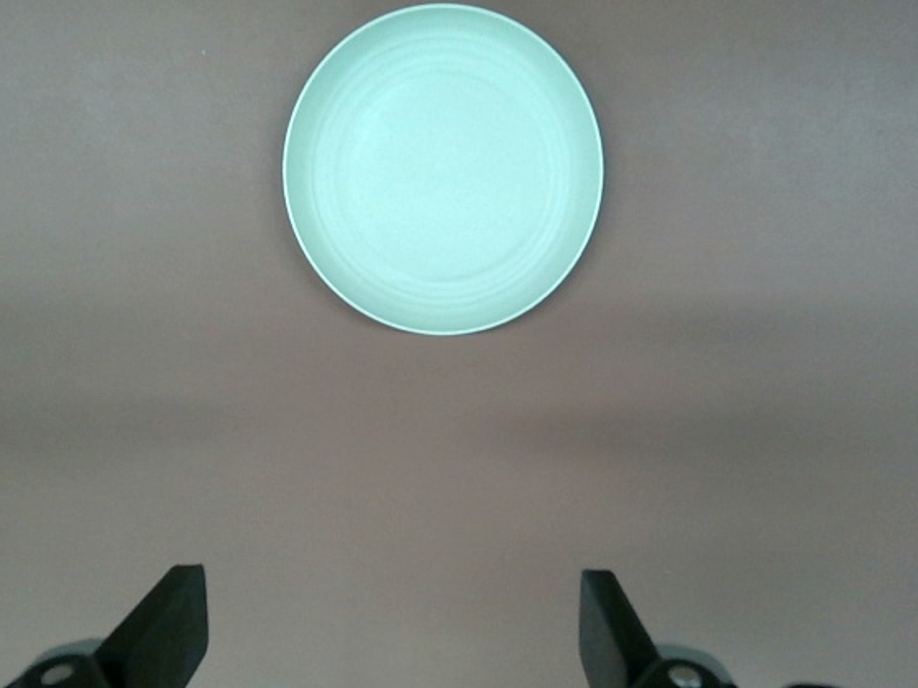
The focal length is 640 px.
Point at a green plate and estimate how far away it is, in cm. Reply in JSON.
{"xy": [440, 169], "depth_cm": 46.6}
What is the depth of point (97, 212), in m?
0.48
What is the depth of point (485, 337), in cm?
49.8
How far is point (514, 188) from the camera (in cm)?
46.7
